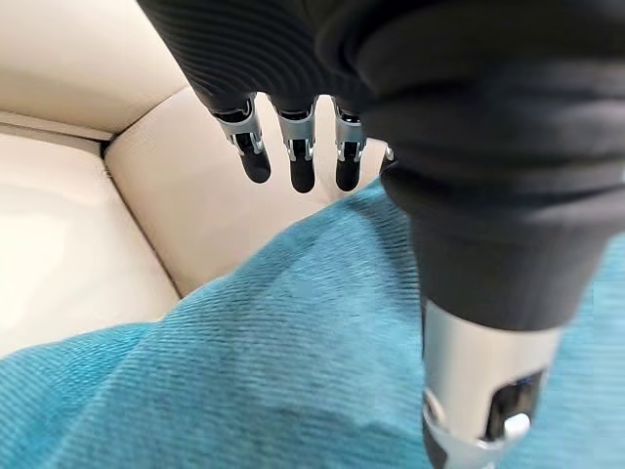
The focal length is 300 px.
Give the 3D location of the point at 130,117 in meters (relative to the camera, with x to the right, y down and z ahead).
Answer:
(-0.294, -0.209, 0.477)

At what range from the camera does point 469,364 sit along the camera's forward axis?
0.207ft

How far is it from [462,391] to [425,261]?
3.0 cm

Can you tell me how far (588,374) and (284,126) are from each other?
0.152 metres

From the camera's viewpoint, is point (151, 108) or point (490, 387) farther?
point (151, 108)

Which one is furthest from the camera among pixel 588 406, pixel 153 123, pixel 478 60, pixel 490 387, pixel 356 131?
pixel 153 123

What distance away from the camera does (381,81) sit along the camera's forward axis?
53 millimetres

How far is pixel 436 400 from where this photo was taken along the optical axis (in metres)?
0.073

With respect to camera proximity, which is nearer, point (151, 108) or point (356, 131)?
point (356, 131)

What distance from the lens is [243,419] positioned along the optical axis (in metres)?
0.095

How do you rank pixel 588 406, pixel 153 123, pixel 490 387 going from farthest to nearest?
1. pixel 153 123
2. pixel 588 406
3. pixel 490 387

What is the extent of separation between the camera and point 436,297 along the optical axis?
63 mm

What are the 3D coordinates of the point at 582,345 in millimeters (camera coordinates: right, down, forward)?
(84, 30, 98)

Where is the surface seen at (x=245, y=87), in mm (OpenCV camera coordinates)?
(-21, -47, 87)

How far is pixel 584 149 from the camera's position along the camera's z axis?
42mm

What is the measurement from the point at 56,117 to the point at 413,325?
543 mm

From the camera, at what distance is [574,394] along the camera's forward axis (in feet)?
0.298

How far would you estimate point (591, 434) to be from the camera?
8.5 cm

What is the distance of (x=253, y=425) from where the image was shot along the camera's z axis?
0.094 meters

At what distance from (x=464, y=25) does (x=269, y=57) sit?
0.047 m

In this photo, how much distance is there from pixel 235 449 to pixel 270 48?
0.108 meters

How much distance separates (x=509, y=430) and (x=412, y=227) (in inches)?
2.00

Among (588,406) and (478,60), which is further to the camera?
(588,406)
